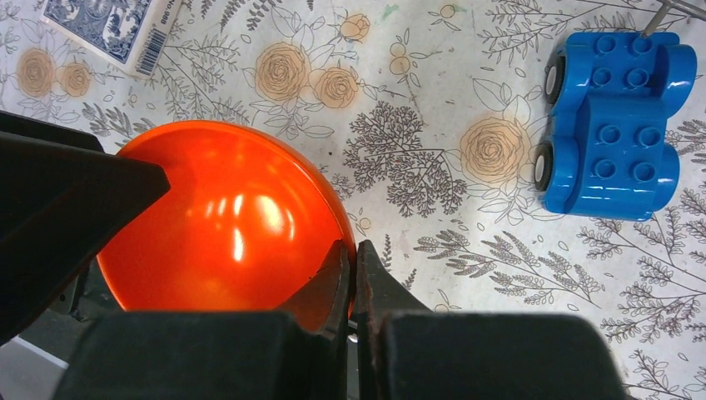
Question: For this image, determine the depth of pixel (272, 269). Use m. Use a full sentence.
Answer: Looking through the camera, pixel (272, 269) is about 0.170 m away.

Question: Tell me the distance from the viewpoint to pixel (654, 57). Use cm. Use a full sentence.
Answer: Pixel (654, 57) sits 17.8 cm from the camera.

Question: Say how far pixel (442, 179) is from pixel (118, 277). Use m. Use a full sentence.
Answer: The distance of pixel (442, 179) from pixel (118, 277) is about 0.178 m.

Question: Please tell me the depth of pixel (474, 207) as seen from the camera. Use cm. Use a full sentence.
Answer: In this image, the depth of pixel (474, 207) is roughly 21.9 cm.

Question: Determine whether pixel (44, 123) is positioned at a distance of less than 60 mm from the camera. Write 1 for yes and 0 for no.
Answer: 0

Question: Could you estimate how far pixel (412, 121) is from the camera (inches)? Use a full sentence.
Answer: Seen from the camera, pixel (412, 121) lies at a depth of 8.8 in.

